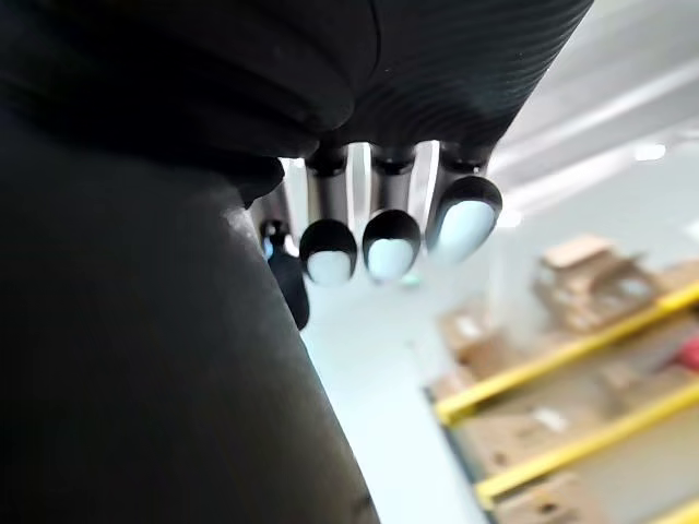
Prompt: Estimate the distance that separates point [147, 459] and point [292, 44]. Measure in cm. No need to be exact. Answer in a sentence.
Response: A straight line from point [147, 459] to point [292, 44] would be 6 centimetres long.

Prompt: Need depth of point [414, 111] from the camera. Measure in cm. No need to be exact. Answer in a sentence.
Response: Point [414, 111] appears at a camera distance of 7 centimetres.

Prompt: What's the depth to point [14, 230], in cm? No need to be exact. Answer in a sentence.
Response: In camera coordinates, point [14, 230] has a depth of 4 centimetres.

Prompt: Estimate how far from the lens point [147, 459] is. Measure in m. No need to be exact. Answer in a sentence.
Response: The camera sees point [147, 459] at a depth of 0.04 metres.

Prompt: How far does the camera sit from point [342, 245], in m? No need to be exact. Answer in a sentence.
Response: The camera sees point [342, 245] at a depth of 0.11 metres.

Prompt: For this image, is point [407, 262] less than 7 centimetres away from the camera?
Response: No.

